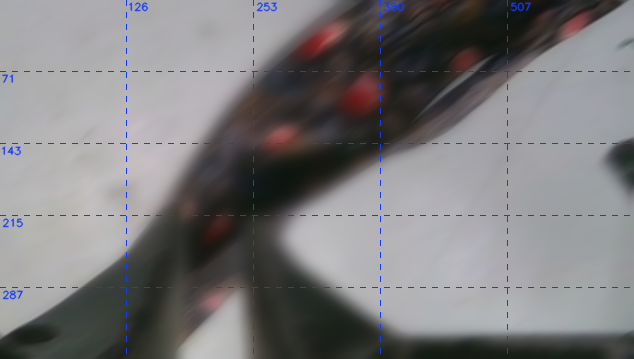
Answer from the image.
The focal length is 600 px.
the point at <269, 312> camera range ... 8.6 cm
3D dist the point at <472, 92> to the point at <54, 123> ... 16.6 cm
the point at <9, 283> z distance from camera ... 22.1 cm
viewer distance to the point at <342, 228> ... 28.5 cm
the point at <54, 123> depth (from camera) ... 19.4 cm
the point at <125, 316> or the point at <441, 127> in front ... the point at <125, 316>
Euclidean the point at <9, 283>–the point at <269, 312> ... 17.8 cm
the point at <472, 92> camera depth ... 25.7 cm
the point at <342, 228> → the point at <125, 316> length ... 20.9 cm
